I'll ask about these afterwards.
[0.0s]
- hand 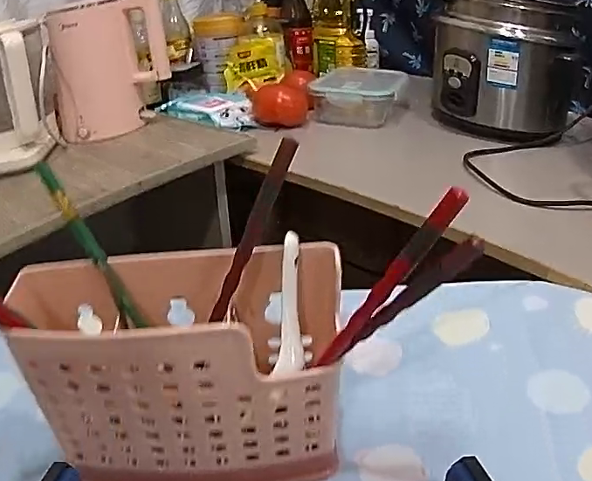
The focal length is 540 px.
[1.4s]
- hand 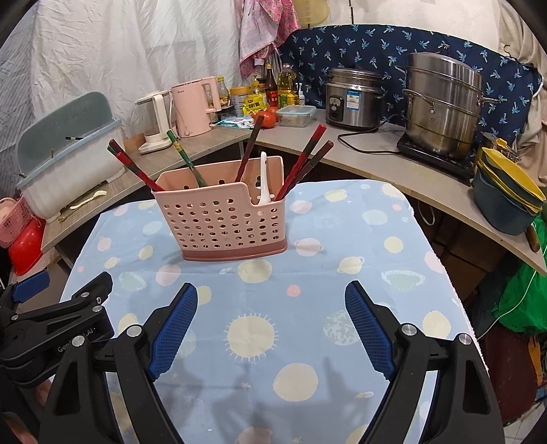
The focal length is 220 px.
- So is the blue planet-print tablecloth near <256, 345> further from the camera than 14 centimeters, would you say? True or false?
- true
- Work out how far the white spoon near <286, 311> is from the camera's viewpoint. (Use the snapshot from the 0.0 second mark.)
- 29.7 centimeters
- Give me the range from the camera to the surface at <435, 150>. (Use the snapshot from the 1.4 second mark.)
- 52.3 centimeters
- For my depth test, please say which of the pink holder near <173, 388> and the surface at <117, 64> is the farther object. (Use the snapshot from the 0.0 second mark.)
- the surface at <117, 64>
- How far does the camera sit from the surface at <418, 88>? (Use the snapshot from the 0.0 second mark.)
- 114.8 centimeters
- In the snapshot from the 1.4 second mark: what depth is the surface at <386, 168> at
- 53.7 centimeters
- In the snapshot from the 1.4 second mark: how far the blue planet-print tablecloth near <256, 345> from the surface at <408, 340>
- 22.3 centimeters
